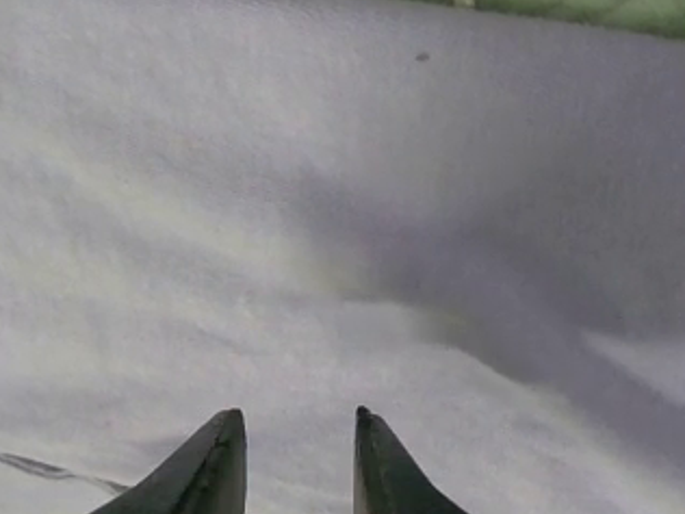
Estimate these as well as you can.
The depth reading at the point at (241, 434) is 15.0 cm.
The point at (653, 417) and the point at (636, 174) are 5.3 cm apart.
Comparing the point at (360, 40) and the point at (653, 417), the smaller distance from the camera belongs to the point at (360, 40).
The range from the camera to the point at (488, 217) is 14.6 cm.
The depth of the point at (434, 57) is 13.2 cm.
